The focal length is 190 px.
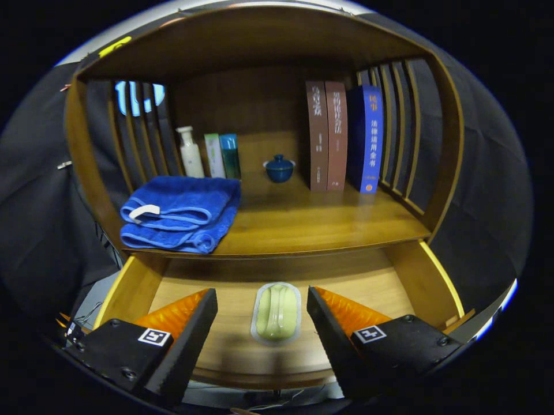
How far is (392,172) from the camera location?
352 mm

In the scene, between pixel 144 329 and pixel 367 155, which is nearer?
pixel 144 329

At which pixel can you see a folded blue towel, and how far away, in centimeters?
(180, 215), 24.6 centimeters

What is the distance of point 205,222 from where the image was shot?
241 millimetres

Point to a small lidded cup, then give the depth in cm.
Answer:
[280,168], 40.8 cm

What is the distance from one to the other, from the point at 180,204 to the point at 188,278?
0.187 m

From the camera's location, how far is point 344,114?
30.5cm

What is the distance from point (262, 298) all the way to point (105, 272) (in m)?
1.315

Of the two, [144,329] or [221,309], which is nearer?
[144,329]

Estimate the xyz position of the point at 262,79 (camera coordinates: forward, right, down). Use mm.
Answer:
(393, -29, -395)

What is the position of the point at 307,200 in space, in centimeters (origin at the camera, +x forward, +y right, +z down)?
(36.3, 6.0, -1.6)

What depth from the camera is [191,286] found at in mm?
305

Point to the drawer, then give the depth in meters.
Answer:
(411, 282), 0.246 meters

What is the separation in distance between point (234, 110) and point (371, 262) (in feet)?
1.768

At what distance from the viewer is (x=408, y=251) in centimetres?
27.2

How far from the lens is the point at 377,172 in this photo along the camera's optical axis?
353 millimetres

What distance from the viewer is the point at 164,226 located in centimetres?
22.7

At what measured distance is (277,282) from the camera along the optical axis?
300 mm

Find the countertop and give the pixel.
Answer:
(304, 221)

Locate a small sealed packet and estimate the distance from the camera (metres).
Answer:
(276, 312), 0.240 metres

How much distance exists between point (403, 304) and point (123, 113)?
2.232 ft
